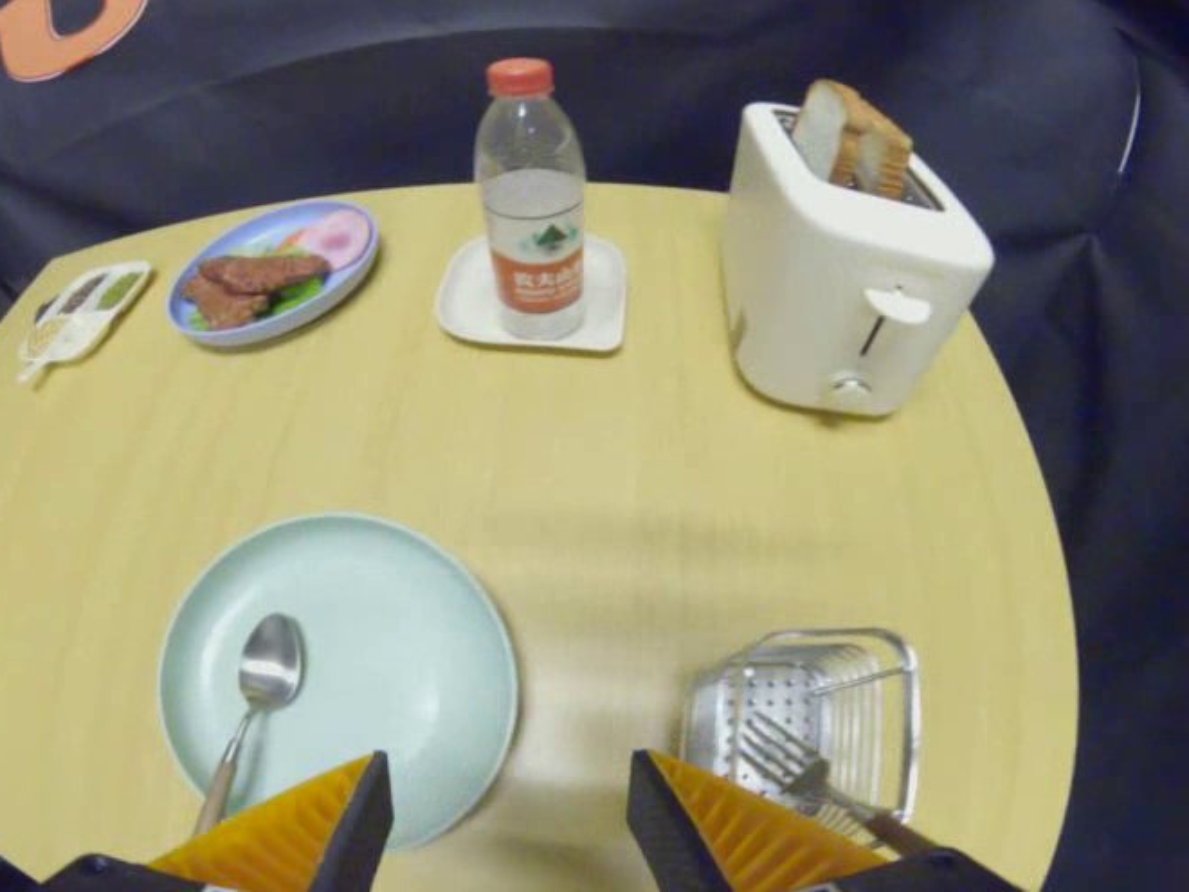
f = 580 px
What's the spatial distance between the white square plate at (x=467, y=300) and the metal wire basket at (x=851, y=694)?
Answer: 39.6 cm
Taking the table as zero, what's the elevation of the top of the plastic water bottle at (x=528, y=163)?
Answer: 21.7 cm
